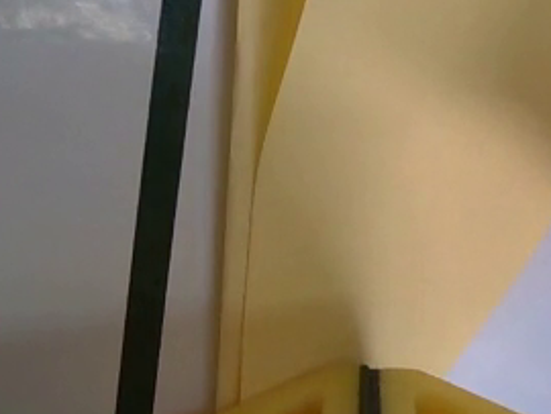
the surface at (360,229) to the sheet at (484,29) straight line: 1 inch
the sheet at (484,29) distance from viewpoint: 4 inches
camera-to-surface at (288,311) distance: 3 inches
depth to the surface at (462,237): 4 inches
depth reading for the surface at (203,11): 3 inches
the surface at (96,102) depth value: 3 inches
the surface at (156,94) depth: 3 inches
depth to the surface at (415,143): 4 inches
